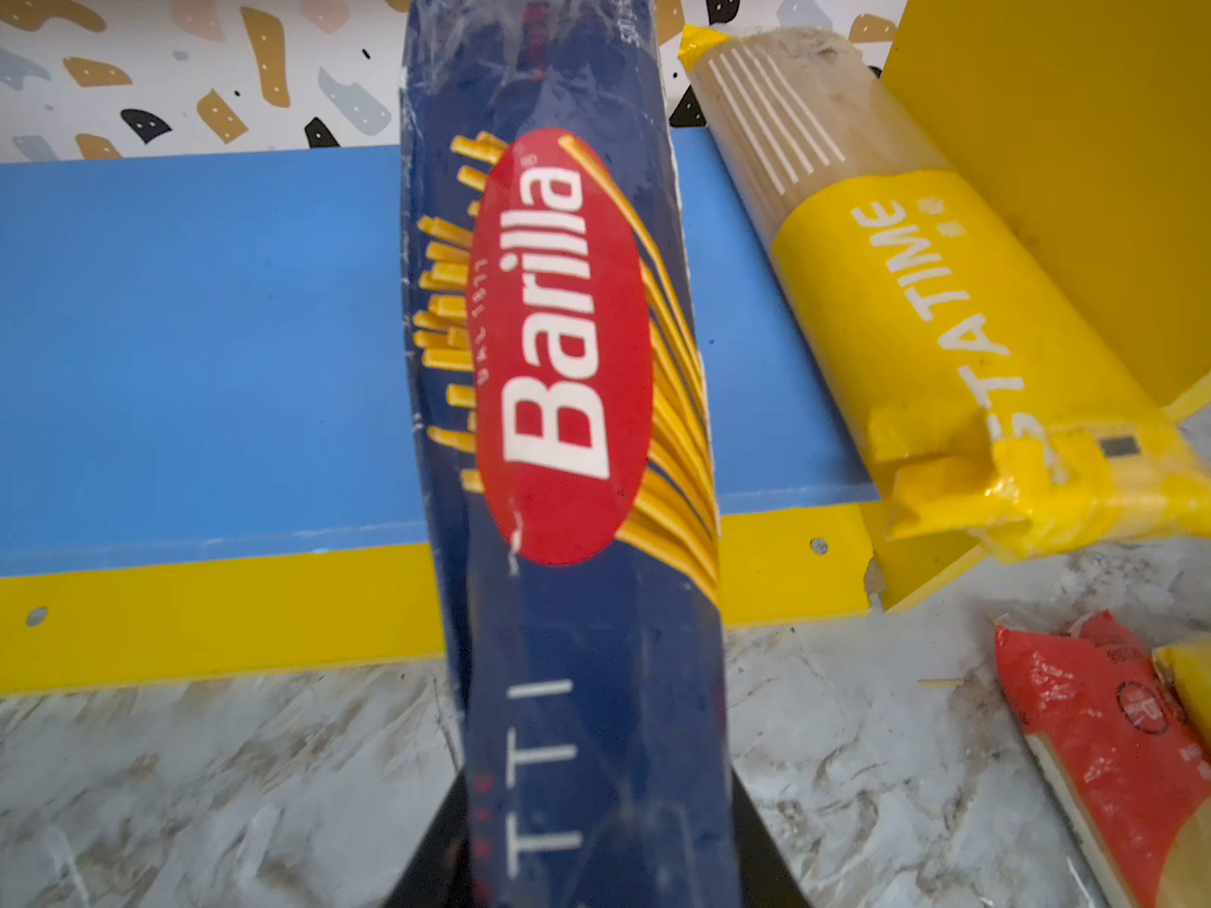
- What distance separates the yellow bag @ column 1013, row 440 from the camera? Use centimetres.
- About 12.2 centimetres
- width of the yellow bag @ column 1013, row 440? Use centimetres.
- About 7.3 centimetres
